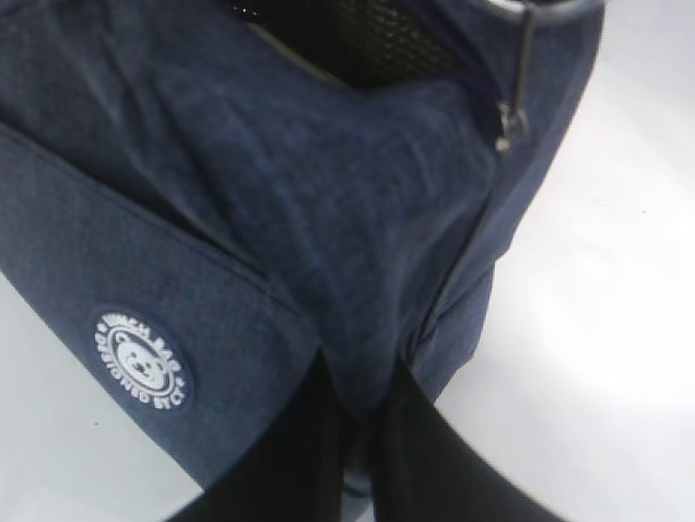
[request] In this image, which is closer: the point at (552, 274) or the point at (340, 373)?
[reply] The point at (340, 373), I think.
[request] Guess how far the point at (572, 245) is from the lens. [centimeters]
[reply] The point at (572, 245) sits about 30.6 centimetres away.
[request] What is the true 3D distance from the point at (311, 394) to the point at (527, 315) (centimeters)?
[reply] About 20.9 centimetres, straight-line.
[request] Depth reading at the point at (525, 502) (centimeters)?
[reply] Maybe 6.7 centimetres.
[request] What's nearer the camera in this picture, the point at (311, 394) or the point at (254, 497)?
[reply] The closer one is the point at (254, 497).
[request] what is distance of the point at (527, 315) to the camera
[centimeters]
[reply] Roughly 27.8 centimetres from the viewpoint.
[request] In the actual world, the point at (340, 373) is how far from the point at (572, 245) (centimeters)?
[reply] They're about 24.4 centimetres apart.
